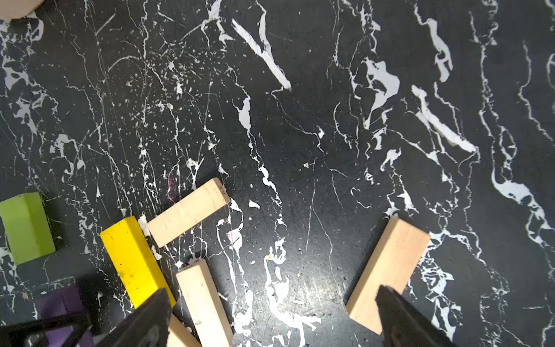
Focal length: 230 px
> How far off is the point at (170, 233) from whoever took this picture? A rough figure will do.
21cm.
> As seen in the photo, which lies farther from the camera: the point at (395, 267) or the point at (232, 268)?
The point at (232, 268).
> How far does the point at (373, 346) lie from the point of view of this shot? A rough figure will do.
21cm.
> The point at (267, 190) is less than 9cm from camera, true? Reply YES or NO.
NO.
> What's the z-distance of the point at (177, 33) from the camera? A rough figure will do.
21cm.
